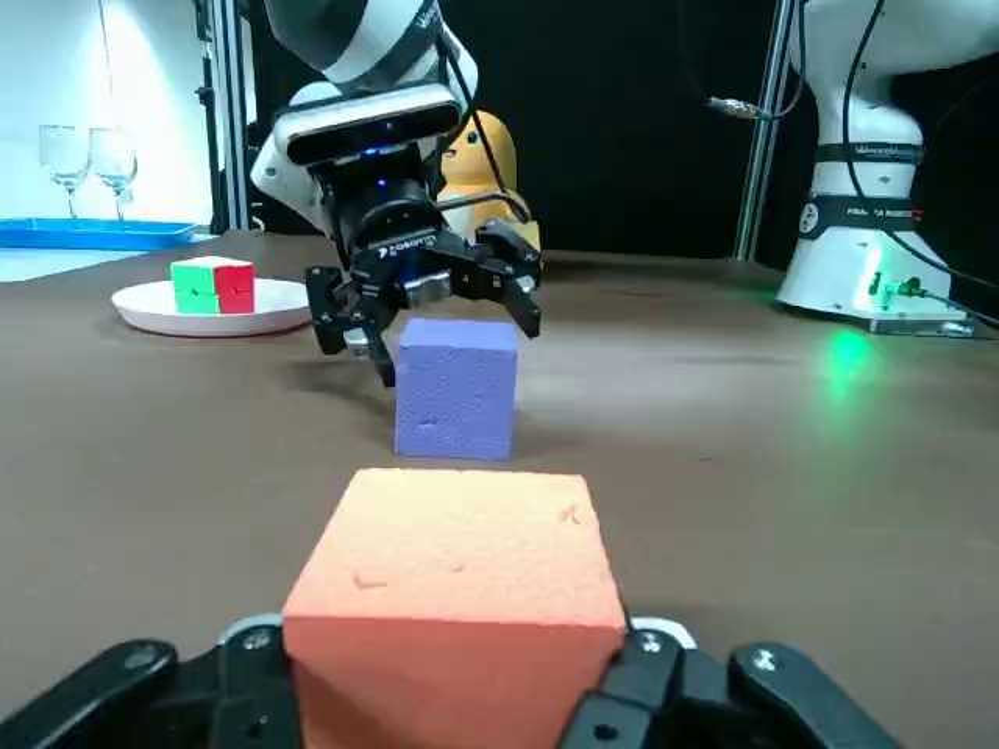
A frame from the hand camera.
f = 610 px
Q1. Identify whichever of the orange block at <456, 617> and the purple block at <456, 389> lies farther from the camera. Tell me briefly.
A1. The purple block is further away.

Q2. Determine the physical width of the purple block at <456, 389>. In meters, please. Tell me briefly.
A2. 0.058 m

